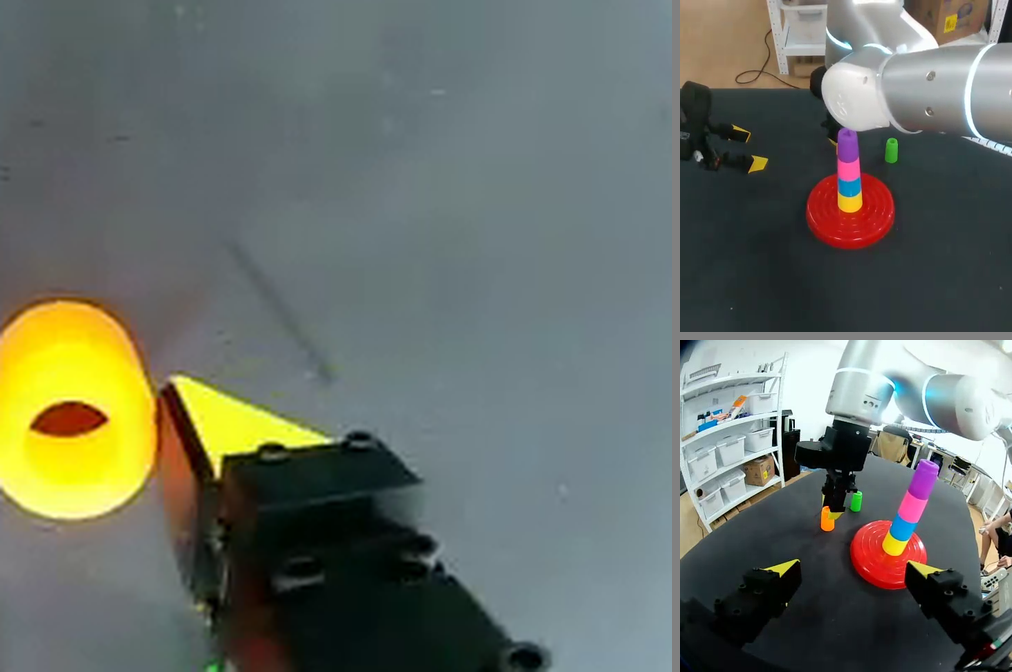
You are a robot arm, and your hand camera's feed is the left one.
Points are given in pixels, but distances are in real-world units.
How far is pixel x=272, y=443 away from pixel x=563, y=115? Answer: Roughly 131 millimeters.
What's the distance to pixel x=272, y=443 from the camera position? Answer: Roughly 104 millimeters.
What's the distance to pixel x=18, y=255 from the camera position? Answer: Roughly 137 millimeters.
Given 52 millimeters, is pixel x=138, y=409 nearer the camera than that? Write 1 for yes and 0 for no. Answer: 0
What distance is pixel x=626, y=41 from the camera at? Answer: Roughly 193 millimeters.
pixel x=613, y=436 vs pixel x=306, y=487, which is further away Answer: Pixel x=613, y=436.
dist pixel x=306, y=487 to pixel x=613, y=436? Answer: Roughly 147 millimeters.
Need depth of pixel x=563, y=115 from the camera. Answer: Roughly 185 millimeters.
